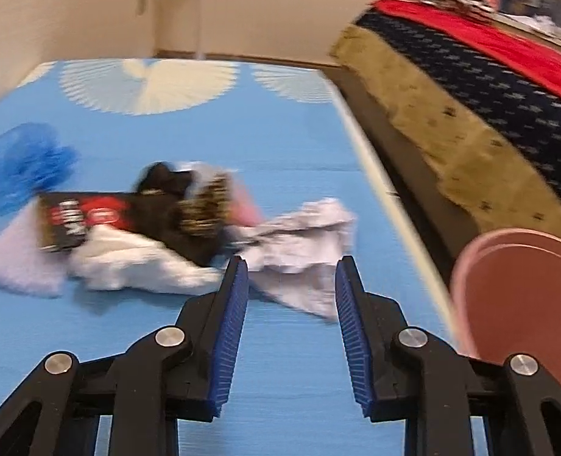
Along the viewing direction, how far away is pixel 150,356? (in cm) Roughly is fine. 7 centimetres
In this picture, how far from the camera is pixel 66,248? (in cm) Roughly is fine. 21 centimetres
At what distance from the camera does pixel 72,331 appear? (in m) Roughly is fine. 0.19 metres
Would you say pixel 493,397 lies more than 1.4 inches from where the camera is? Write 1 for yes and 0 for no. 1
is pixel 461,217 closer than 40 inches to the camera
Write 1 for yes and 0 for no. 1
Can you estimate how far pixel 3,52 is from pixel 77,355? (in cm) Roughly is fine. 44 centimetres
